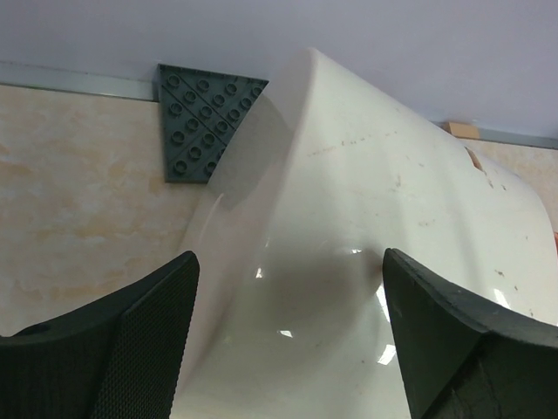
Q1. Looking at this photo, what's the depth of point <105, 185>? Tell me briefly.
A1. Looks like 35.1 centimeters.

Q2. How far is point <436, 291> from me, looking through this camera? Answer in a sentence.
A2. The camera is 9.7 centimeters from point <436, 291>.

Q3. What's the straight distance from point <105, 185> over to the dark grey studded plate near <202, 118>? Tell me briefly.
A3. Straight line: 12.2 centimeters.

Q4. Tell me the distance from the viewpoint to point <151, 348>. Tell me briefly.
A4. 9.9 centimeters from the camera.

